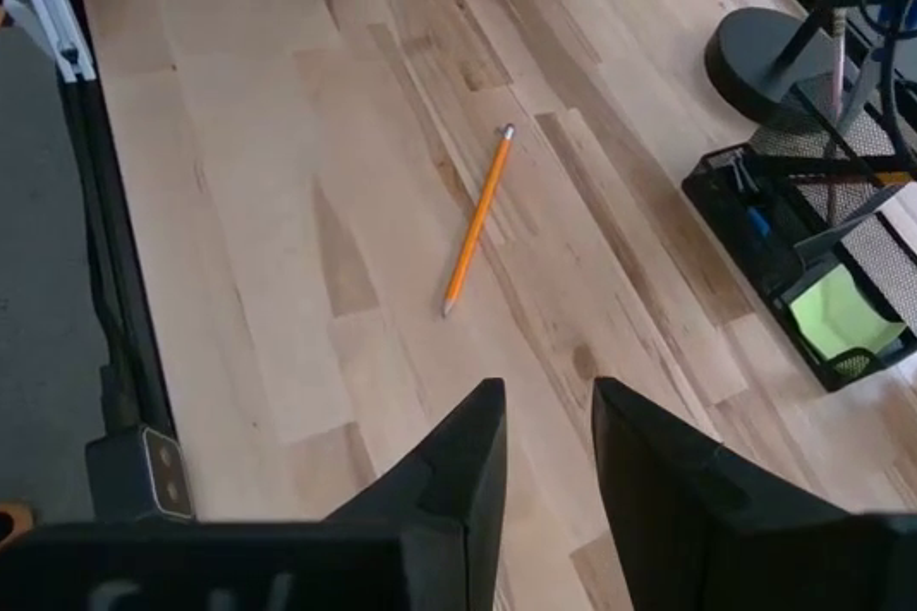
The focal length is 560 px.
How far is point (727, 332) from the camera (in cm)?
42.2
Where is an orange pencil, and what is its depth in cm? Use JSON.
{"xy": [510, 129], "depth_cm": 46.7}
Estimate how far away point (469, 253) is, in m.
0.403
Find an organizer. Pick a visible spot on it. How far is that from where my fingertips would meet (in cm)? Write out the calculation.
Where the fingertips would meet: pixel (557, 398), depth ≈ 10.9 cm
Organizer: pixel (799, 225), depth ≈ 44.7 cm
Forward = object depth - fingertip depth = 44.7 - 10.9 = 33.8 cm
Right of the fingertips ≈ 22.6 cm
Down from the fingertips ≈ -8.0 cm
Straight-line distance = √(forward² + right² + down²) = √(33.8² + 22.6² + (-8.0)²) = 41.4 cm
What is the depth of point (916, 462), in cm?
40.6
